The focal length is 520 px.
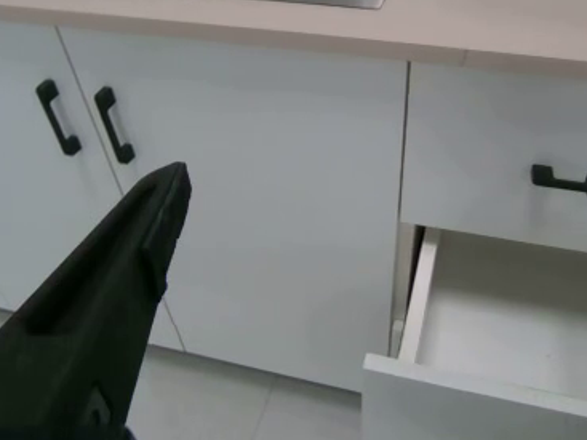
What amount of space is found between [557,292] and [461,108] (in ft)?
1.28

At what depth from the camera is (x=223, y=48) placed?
543mm

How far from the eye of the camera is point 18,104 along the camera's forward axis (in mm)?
696

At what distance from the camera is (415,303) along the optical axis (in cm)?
59.3

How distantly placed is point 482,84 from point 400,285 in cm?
31.2

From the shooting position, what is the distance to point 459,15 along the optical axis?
0.50 metres

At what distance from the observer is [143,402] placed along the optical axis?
3.422 feet

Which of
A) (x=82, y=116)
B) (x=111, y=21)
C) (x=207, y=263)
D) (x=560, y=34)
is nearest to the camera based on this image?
(x=560, y=34)

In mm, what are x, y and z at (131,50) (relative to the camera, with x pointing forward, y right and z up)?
(582, -170, 181)

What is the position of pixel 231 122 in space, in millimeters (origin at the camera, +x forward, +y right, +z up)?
(605, -69, 110)

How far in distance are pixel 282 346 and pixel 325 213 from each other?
31.6cm

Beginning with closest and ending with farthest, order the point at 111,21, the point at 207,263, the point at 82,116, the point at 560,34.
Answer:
the point at 560,34, the point at 111,21, the point at 82,116, the point at 207,263

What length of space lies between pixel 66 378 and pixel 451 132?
49.9cm

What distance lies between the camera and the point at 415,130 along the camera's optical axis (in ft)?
1.76

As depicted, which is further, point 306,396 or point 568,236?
point 306,396

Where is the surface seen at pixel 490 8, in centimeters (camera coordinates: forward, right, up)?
(51.4, 20.1, 21.6)

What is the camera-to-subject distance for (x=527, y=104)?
0.48 meters

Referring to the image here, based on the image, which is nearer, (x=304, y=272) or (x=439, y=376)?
(x=439, y=376)

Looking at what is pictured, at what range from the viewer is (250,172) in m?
0.65

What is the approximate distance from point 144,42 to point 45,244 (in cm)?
45.5

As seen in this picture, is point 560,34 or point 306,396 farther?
point 306,396

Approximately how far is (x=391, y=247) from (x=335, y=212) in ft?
0.28

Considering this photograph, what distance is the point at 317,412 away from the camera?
98.8cm
